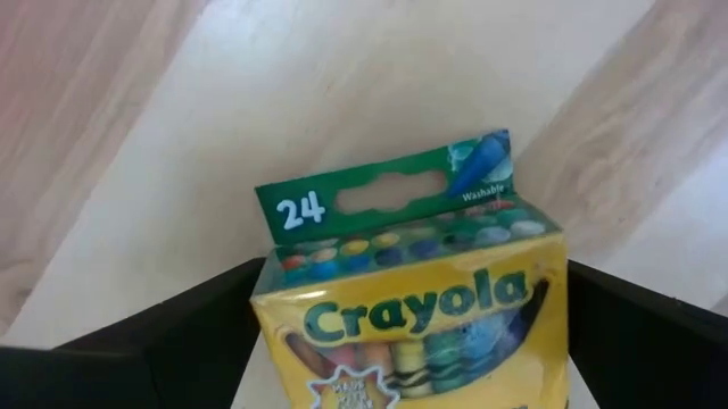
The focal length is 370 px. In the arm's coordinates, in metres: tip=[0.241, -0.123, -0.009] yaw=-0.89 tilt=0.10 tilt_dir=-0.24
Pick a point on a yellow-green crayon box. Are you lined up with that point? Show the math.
Yellow-green crayon box: pixel (407, 300)
Where the gripper would land: (401, 272)
Error right in the image ≈ -0.004 m
Error up in the image ≈ 0.007 m (measured in the arm's xy plane; from this camera angle, the point appears below the landing spot)
Image right, in the arm's axes = (cos(yaw), sin(yaw)) = (cos(-0.89), sin(-0.89)) = (0.629, -0.777)
Image up, in the arm's axes = (-sin(yaw), cos(yaw)) = (0.777, 0.629)
Move = error right × image right + error up × image up = -0.004 × (0.629, -0.777) + 0.007 × (0.777, 0.629) = (0.003, 0.008) m
New position = tip + move = (0.241, -0.123) + (0.003, 0.008) = (0.244, -0.115) m
Distance to move = √(0.003² + 0.008²) = 0.009 m
Lined up (within 0.02 m)? 0.009 < 0.02, so yes
